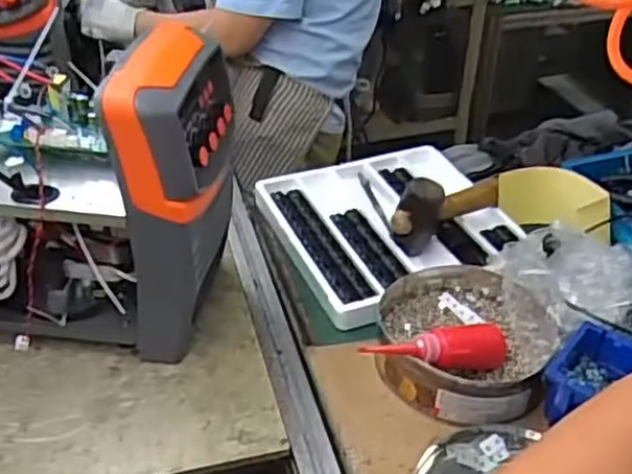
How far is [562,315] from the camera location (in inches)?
32.21

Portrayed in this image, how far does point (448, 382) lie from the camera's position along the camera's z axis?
752mm

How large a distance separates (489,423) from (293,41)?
2.631 feet

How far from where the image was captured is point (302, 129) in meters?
1.42

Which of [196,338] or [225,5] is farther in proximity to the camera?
[225,5]

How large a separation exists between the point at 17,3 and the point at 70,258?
1.808 feet

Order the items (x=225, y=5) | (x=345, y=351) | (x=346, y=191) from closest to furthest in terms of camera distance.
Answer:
(x=345, y=351) → (x=346, y=191) → (x=225, y=5)

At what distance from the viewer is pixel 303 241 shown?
1.00 meters

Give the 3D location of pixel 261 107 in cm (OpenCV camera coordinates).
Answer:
(-9.9, -23.6, 138.0)

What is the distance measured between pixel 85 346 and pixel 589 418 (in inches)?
25.55

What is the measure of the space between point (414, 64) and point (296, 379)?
159.2 centimetres

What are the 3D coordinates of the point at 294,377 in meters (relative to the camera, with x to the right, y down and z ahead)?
(-0.025, 0.161, 0.870)

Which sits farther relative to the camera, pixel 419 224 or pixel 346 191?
pixel 346 191

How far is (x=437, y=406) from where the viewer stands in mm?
777

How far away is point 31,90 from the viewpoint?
868 mm

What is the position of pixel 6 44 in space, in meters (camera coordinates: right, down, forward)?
(-0.485, -0.302, 1.196)

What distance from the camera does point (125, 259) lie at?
88.7 centimetres

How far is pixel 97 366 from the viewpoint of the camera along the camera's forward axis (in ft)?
2.85

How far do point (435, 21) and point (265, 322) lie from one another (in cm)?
138.9

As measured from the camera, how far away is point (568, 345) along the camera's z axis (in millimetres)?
788

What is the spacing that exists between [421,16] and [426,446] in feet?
4.93

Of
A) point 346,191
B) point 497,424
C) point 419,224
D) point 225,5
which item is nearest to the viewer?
point 497,424
